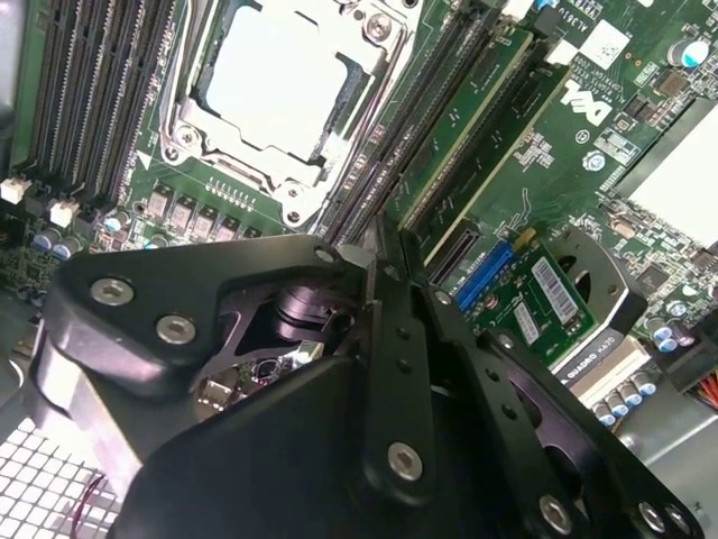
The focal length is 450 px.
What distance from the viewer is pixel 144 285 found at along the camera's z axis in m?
0.08

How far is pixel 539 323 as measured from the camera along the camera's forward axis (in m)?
0.15

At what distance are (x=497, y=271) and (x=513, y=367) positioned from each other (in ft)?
0.27

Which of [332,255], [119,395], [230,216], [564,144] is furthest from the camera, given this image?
[230,216]

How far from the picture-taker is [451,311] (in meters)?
0.13

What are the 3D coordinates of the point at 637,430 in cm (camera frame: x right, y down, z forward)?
(14.9, 8.7, 23.3)

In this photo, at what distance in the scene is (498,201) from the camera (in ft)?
0.61

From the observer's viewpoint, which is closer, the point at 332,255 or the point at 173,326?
the point at 173,326

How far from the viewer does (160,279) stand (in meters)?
0.08

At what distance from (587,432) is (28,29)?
0.22 m

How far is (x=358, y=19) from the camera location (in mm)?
150

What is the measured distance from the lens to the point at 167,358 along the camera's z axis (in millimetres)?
67

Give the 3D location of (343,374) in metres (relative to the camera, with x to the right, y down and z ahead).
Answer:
(-0.003, 0.021, 0.085)

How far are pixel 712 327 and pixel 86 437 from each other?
24.6 centimetres

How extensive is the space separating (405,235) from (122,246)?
13.6 centimetres

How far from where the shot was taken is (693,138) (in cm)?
15.7

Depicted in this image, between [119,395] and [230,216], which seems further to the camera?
[230,216]

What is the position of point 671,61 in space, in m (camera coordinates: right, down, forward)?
(0.110, -0.072, 0.154)

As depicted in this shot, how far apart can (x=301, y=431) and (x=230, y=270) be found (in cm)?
3.8

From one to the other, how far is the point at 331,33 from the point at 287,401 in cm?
12.8

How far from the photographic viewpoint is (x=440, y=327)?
0.12 metres

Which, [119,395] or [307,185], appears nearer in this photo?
[119,395]

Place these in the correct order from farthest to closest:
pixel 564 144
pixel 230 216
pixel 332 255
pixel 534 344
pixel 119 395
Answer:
1. pixel 230 216
2. pixel 564 144
3. pixel 534 344
4. pixel 332 255
5. pixel 119 395
